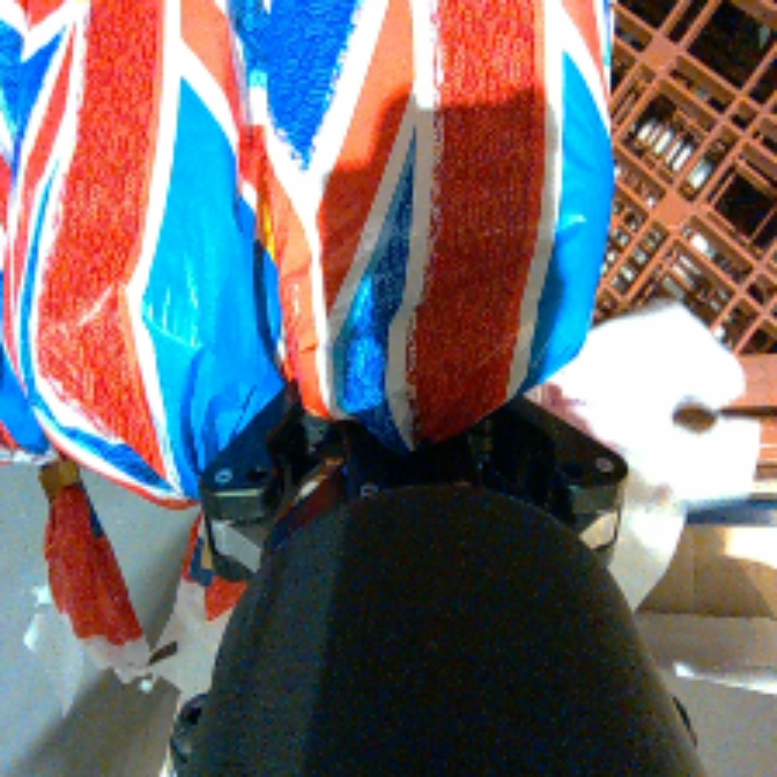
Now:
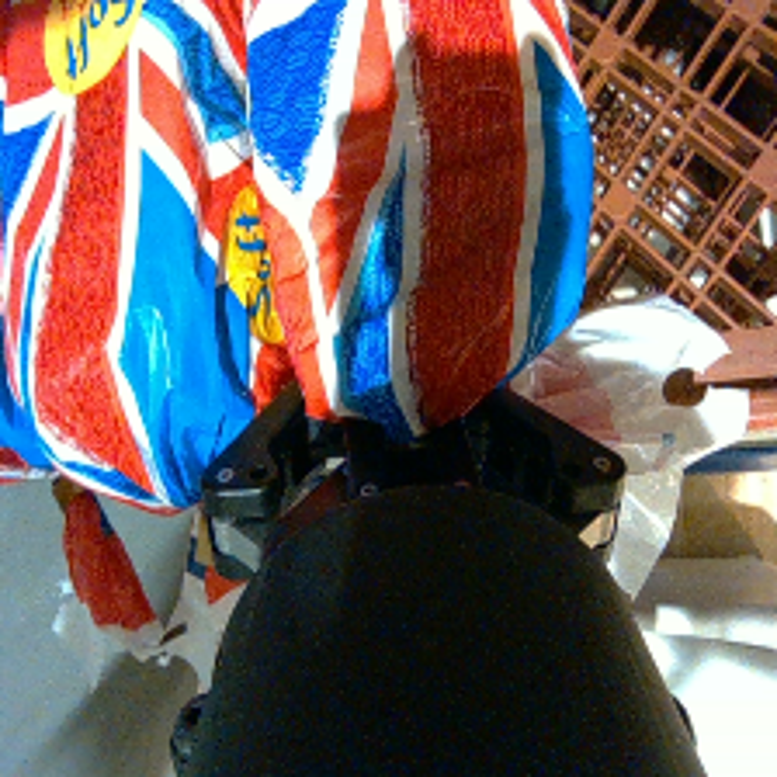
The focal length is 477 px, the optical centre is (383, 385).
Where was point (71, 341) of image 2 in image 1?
[84, 282]
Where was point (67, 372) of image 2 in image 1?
[78, 318]
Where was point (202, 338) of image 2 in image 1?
[237, 296]
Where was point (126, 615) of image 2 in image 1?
[111, 628]
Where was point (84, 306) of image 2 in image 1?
[103, 243]
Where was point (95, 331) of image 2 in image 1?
[114, 272]
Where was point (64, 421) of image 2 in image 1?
[70, 377]
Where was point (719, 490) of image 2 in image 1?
[723, 542]
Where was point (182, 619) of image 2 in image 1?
[172, 637]
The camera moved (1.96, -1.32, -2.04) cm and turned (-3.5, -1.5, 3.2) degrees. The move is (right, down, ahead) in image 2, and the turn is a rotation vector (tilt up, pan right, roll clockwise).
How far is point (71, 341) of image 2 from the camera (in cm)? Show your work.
Same point in image 1: (84, 282)
Lens distortion: too large to triangulate
Estimated depth: about 14.1 cm
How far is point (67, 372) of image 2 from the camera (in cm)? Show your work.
Same point in image 1: (78, 318)
Lens distortion: too large to triangulate
Estimated depth: about 14.2 cm
